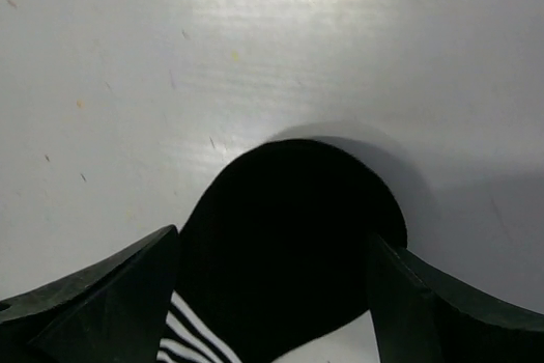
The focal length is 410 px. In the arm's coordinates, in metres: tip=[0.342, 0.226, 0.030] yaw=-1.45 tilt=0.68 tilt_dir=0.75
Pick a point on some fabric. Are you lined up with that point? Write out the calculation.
Fabric: at (272, 278)
Where the gripper would land if lowered vertically: (285, 224)
Gap right in the image ≈ -0.006 m
Gap up in the image ≈ -0.026 m
Image right, in the arm's axes = (cos(yaw), sin(yaw)) = (cos(-1.45), sin(-1.45)) = (0.121, -0.993)
Image up, in the arm's axes = (-sin(yaw), cos(yaw)) = (0.993, 0.121)
Move = gap right · image right + gap up · image up = -0.006 · (0.121, -0.993) + (-0.026) · (0.993, 0.121) = (-0.027, 0.003) m
Target = tip + move = (0.342, 0.226) + (-0.027, 0.003) = (0.315, 0.229) m
Distance to move = √((-0.027)² + 0.003²) = 0.027 m
Lined up (within 0.02 m)? 0.027 ≥ 0.02, so no
